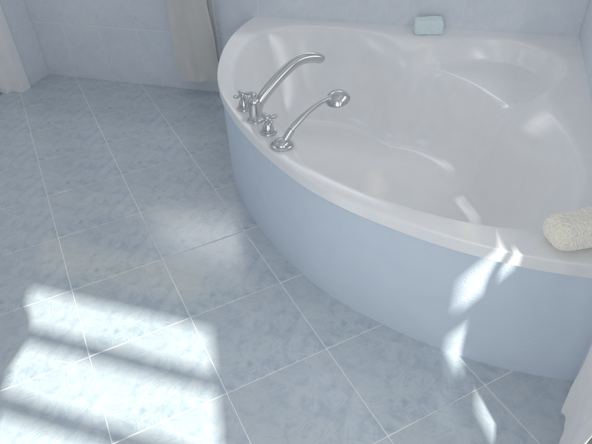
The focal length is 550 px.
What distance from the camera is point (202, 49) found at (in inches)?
117

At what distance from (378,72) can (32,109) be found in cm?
196

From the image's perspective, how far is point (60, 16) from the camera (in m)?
3.22

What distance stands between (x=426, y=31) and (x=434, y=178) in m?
0.70

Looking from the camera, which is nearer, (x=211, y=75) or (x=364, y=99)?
(x=364, y=99)

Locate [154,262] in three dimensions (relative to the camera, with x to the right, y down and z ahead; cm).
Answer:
(-53, 15, 205)

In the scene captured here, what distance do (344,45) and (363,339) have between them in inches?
61.2

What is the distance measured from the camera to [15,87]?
3.30 metres

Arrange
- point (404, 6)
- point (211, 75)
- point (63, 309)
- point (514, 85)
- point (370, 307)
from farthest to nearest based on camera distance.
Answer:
point (211, 75)
point (404, 6)
point (514, 85)
point (63, 309)
point (370, 307)

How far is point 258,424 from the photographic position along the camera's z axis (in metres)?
1.50

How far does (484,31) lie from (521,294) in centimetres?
156

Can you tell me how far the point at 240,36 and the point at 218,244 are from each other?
3.58ft

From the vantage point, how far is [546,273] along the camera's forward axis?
136 centimetres

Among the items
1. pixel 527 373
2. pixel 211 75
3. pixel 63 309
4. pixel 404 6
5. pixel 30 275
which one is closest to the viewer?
pixel 527 373

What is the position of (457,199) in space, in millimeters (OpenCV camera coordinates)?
(656, -90, 2223)

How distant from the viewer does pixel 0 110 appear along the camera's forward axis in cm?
313

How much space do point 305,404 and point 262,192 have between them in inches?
31.2

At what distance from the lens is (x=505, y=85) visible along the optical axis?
2279 mm

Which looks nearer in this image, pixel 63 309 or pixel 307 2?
pixel 63 309

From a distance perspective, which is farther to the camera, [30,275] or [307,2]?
[307,2]

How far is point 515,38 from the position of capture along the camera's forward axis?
8.04ft

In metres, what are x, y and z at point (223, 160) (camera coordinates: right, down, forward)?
(-0.35, -0.29, 2.60)

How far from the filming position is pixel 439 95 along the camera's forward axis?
2447 millimetres
